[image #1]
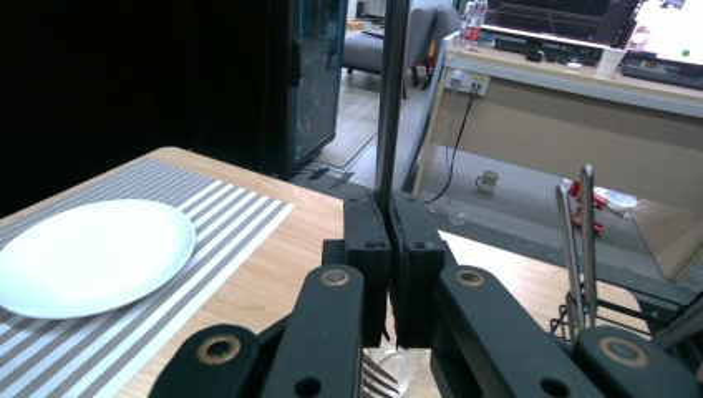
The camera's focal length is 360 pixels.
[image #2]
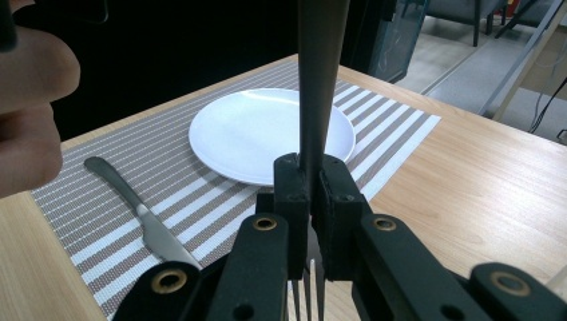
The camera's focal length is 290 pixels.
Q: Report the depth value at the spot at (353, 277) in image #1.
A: 70 millimeters
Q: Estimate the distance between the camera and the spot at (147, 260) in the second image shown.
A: 237 millimeters
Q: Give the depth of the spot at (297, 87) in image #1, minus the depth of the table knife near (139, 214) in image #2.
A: 1307 millimeters
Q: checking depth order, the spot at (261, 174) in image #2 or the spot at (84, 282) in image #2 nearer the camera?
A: The spot at (84, 282) in image #2
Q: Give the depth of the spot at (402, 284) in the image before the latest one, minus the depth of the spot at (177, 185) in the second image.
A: -223 millimeters
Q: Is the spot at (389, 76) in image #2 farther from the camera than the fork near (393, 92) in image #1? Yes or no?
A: Yes
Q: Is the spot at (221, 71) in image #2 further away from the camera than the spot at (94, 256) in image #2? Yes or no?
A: Yes
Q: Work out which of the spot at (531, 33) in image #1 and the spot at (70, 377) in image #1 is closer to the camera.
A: The spot at (70, 377) in image #1
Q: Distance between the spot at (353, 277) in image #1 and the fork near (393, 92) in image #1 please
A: 46 millimeters
